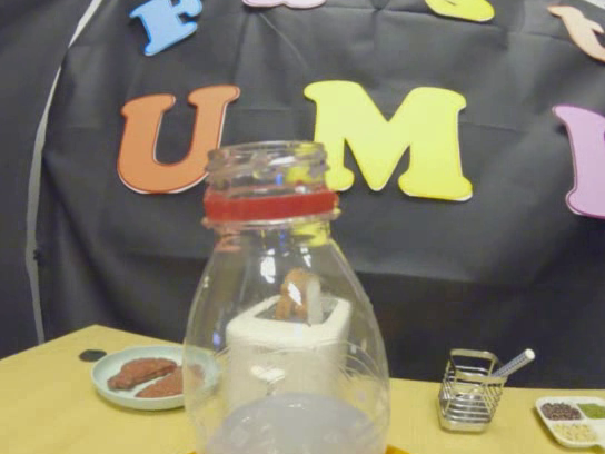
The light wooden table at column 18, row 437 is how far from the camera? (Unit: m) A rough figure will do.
~0.28 m

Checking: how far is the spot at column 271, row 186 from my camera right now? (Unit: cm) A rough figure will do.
~9 cm

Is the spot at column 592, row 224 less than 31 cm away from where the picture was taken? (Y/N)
N

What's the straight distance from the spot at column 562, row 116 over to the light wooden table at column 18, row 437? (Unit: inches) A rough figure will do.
~46 in

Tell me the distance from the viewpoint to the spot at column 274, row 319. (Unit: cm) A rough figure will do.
~8 cm

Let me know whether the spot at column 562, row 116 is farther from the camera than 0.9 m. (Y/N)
N

